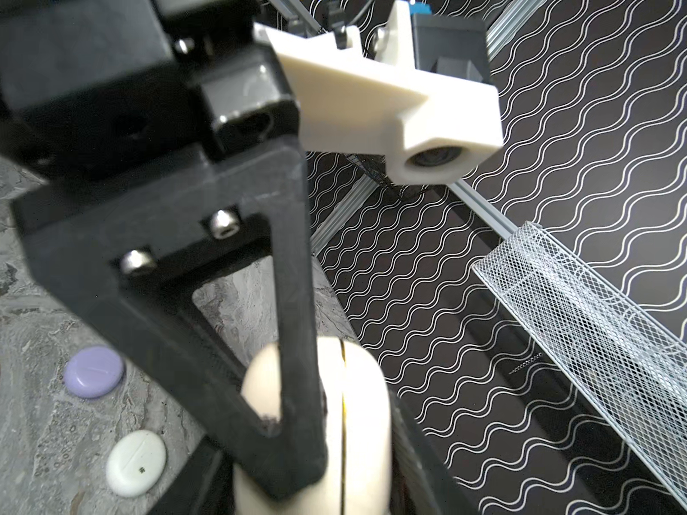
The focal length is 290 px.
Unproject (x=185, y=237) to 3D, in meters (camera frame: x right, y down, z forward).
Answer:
(-0.036, -0.004, 0.061)

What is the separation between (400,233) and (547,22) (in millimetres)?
516

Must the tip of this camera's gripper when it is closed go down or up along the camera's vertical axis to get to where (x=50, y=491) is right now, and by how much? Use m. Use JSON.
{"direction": "down", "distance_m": 0.129}

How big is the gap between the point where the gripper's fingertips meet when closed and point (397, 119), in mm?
96

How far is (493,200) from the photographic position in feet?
2.134

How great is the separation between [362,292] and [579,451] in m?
0.472

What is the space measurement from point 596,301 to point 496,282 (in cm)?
12.8

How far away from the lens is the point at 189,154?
2.35 inches

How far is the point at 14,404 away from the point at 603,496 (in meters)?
0.743

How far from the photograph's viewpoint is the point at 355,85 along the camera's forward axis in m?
0.086

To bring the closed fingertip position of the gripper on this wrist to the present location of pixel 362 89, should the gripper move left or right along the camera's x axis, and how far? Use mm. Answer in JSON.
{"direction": "right", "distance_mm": 18}

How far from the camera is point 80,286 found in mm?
55

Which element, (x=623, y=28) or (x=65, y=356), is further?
(x=623, y=28)

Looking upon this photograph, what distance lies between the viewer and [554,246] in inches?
17.68

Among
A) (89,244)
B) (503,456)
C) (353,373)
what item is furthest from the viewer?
(503,456)

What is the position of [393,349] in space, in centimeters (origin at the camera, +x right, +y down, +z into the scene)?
(11.3, 20.6, 70.8)

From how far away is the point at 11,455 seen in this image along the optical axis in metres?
0.202

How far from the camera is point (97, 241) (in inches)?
2.17

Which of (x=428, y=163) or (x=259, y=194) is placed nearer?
(x=259, y=194)

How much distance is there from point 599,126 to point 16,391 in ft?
2.933

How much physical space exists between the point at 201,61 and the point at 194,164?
0.019 meters

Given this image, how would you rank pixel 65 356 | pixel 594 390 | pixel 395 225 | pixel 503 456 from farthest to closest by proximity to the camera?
pixel 395 225
pixel 503 456
pixel 594 390
pixel 65 356

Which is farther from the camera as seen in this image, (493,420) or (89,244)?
(493,420)

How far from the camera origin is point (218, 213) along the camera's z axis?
0.062 metres

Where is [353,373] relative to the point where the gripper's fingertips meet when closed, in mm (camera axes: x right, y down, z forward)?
(15, -18, -12)

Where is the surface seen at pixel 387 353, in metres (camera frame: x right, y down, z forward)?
(0.101, 0.217, 0.714)

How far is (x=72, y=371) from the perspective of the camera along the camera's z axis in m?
0.249
